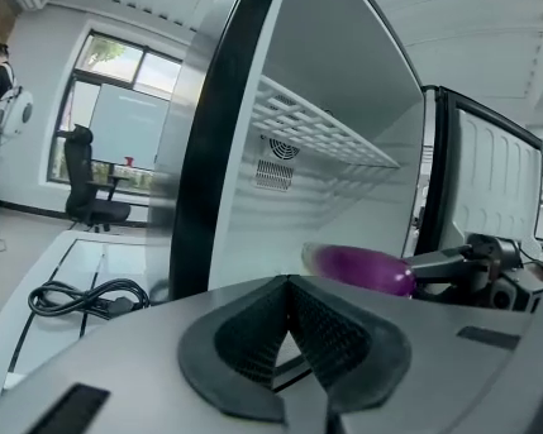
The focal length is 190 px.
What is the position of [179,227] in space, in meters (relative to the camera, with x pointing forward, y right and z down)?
(0.092, -0.046, 0.006)

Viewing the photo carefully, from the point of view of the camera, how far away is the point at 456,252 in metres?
0.16

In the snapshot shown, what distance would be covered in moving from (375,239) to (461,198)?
0.20m

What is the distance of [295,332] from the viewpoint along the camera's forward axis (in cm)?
11.0

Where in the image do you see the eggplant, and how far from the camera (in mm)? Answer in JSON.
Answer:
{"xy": [363, 270], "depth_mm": 153}

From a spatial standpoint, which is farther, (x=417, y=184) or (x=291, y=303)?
(x=417, y=184)

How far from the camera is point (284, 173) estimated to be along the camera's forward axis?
0.38m

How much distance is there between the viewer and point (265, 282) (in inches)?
4.16

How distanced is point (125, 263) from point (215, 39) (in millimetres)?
410

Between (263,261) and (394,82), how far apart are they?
43.6cm

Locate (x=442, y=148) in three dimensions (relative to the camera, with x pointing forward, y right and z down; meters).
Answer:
(0.266, 0.322, -0.117)

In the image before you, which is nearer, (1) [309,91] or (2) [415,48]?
(1) [309,91]

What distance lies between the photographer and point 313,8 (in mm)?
142

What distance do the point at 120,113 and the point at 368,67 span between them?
2856 millimetres

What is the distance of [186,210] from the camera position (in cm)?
9.1

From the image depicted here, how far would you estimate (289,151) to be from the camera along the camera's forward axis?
35.5cm

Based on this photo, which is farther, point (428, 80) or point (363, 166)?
point (428, 80)

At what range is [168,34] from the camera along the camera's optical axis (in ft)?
5.67
